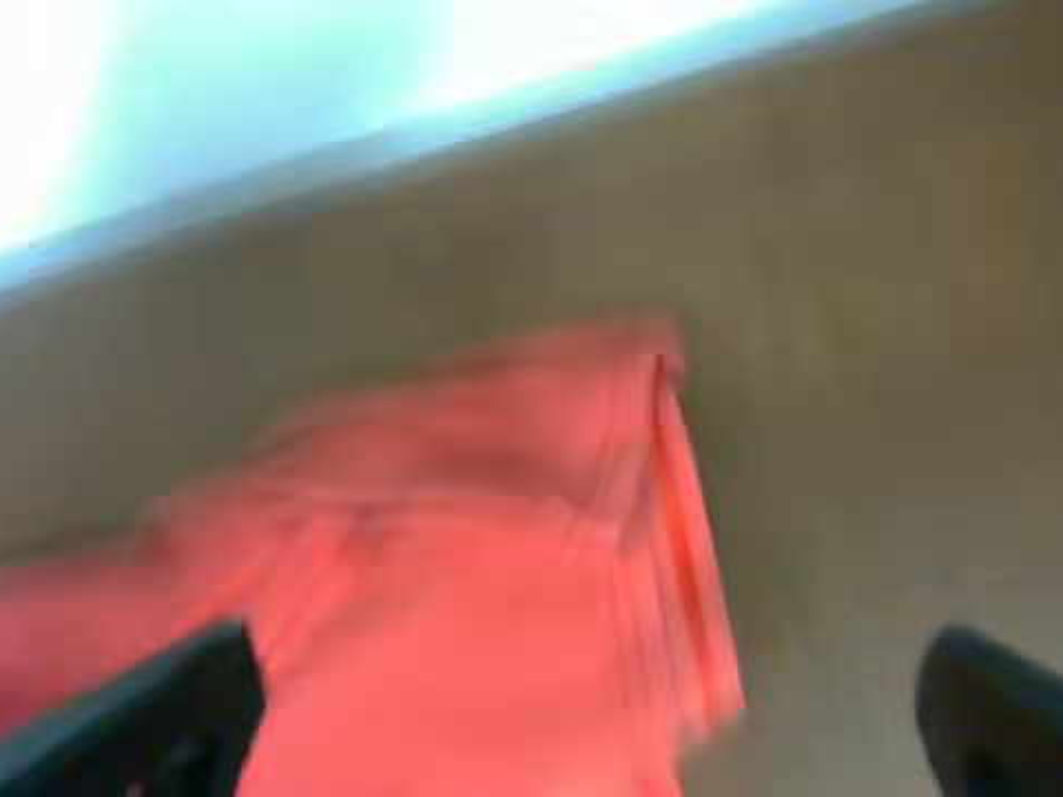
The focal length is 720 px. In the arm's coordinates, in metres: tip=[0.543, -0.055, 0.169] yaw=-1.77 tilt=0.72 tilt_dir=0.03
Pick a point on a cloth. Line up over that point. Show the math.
Cloth: at (450, 543)
Going straight down, the gripper lands at: (686, 619)
Gap right in the picture: about -0.092 m
Gap up in the picture: about 0.027 m
Picture right, in the arm's axes = (cos(yaw), sin(yaw)) = (cos(-1.77), sin(-1.77)) = (-0.198, -0.980)
Picture up, in the arm's axes = (-sin(yaw), cos(yaw)) = (0.980, -0.198)
Move = gap right * picture right + gap up * picture up = -0.092 * (-0.198, -0.980) + 0.027 * (0.980, -0.198) = (0.045, 0.085) m
Goal = tip + move = (0.543, -0.055) + (0.045, 0.085) = (0.588, 0.030) m
Distance to move = sqrt(0.045^2 + 0.085^2) = 0.096 m
Lined up already (within 0.02 m)? 0.096 >= 0.02, so no
